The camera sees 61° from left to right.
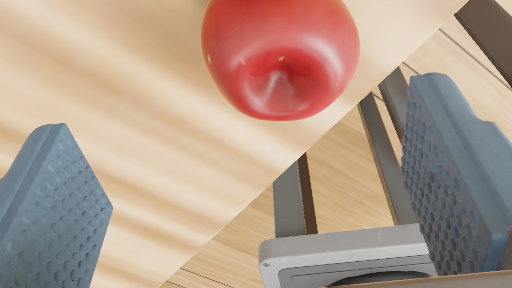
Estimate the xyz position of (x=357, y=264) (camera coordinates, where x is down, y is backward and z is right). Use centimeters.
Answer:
(9.4, -33.9, 7.9)

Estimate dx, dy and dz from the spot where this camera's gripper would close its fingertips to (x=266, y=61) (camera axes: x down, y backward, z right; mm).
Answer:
(-31, -23, 8)

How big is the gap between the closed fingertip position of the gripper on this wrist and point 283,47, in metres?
0.041

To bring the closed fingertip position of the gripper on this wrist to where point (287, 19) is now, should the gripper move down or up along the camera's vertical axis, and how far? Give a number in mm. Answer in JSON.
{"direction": "up", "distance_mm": 44}

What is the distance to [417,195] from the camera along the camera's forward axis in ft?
0.398

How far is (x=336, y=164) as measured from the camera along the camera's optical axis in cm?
153.6

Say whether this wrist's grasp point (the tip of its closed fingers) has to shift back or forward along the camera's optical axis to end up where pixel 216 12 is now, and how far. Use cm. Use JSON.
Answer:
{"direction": "forward", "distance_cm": 2.8}

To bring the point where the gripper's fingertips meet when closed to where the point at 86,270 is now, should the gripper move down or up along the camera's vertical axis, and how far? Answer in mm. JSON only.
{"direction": "down", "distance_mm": 34}

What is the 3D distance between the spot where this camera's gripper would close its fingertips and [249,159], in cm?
13.9

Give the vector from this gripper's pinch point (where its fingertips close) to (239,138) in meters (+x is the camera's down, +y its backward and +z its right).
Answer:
(-0.005, -0.127, -0.006)

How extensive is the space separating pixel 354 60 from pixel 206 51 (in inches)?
2.14

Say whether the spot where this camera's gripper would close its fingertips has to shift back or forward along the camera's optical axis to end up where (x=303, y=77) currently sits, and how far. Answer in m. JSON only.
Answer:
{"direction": "forward", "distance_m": 0.030}

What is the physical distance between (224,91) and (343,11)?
5.2cm

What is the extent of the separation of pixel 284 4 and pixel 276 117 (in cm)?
4.3

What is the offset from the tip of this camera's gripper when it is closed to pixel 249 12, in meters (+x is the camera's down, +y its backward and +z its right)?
(-0.047, -0.020, 0.002)

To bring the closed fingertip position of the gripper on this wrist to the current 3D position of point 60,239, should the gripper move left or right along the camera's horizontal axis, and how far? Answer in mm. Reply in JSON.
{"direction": "left", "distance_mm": 47}

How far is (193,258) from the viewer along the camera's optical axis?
1.904m

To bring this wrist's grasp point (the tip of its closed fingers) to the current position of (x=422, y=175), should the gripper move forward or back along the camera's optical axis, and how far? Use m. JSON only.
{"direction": "back", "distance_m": 0.017}

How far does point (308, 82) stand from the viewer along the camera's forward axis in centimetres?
16.1

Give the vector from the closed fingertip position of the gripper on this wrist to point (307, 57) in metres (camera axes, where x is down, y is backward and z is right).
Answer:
(-0.031, -0.019, 0.022)
